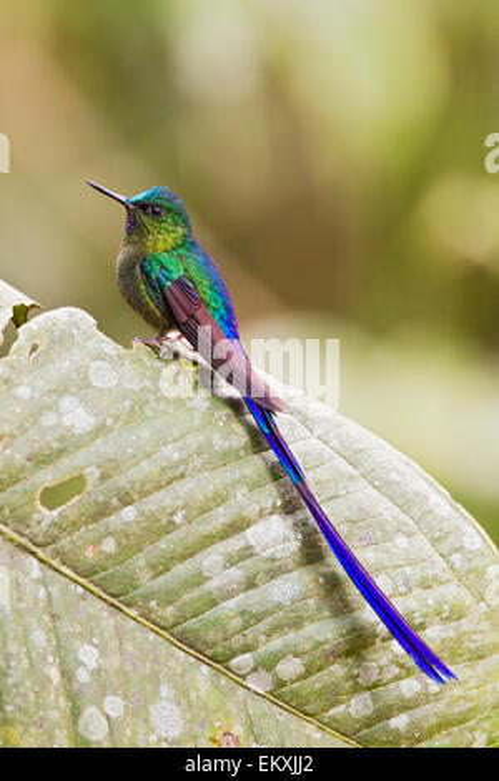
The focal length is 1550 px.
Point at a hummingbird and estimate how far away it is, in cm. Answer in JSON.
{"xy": [217, 339], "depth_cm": 44.2}
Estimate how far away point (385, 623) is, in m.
0.382
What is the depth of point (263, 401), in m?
0.402
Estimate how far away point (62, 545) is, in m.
0.370
